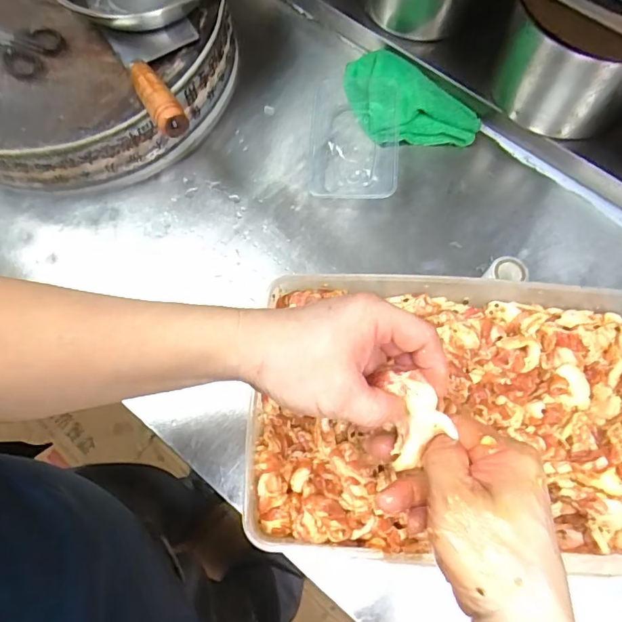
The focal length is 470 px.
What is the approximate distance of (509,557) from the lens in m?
0.233

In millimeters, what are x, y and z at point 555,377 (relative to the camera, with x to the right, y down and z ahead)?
(239, 65, 456)

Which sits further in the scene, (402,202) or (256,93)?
(256,93)

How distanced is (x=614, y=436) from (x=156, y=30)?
650 mm

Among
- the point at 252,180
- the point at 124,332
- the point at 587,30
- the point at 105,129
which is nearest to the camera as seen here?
the point at 124,332

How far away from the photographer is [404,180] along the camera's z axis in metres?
0.587

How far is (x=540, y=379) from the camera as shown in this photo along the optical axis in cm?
46.5

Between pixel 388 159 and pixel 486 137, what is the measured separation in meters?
0.132

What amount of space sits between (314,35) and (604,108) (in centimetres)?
40.1

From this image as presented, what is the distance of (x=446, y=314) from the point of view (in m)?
0.440

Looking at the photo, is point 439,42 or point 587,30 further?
point 439,42

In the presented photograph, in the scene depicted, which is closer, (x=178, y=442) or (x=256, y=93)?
(x=178, y=442)

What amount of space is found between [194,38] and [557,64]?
0.406 meters

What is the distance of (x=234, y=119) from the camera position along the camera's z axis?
63.0 cm

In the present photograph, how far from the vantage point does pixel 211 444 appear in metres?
0.495

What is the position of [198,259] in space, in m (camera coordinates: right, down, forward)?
(-0.139, -0.064, 0.575)

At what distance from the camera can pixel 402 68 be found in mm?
608

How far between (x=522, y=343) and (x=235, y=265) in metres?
0.331

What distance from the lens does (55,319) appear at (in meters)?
0.265

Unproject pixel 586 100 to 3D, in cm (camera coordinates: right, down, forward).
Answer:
(30.2, -23.0, 51.1)

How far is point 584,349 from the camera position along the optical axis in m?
0.452

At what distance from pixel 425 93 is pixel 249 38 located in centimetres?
28.6

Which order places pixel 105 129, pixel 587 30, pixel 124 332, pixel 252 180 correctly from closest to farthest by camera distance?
pixel 124 332, pixel 587 30, pixel 105 129, pixel 252 180
